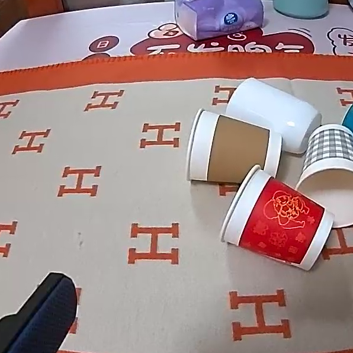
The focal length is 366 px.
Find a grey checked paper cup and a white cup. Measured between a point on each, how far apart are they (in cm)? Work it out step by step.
Grey checked paper cup: pixel (337, 171), depth: about 30.0 cm
White cup: pixel (275, 112), depth: about 38.1 cm
Offset in the image plane: about 7.6 cm
Depth offset = 38.1 - 30.0 = 8.1 cm
Distance = sqrt(offset in the image plane^2 + depth offset^2) = sqrt(7.6^2 + 8.1^2) = 11.1 cm
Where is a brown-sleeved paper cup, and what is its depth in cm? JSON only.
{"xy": [234, 147], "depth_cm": 33.8}
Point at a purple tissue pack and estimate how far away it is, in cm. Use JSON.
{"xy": [219, 10], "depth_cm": 58.4}
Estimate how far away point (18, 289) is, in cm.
28.9
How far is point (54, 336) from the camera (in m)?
0.092
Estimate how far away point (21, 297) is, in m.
0.283
